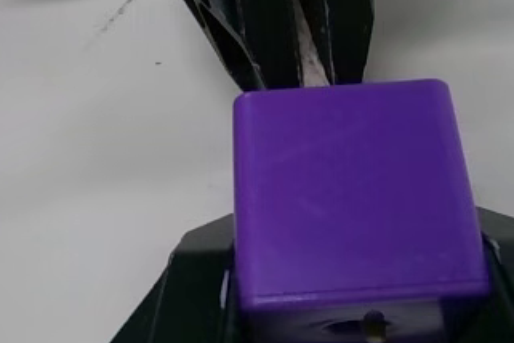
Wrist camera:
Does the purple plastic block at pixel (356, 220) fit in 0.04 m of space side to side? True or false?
True
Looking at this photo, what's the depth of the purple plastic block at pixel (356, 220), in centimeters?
7.3
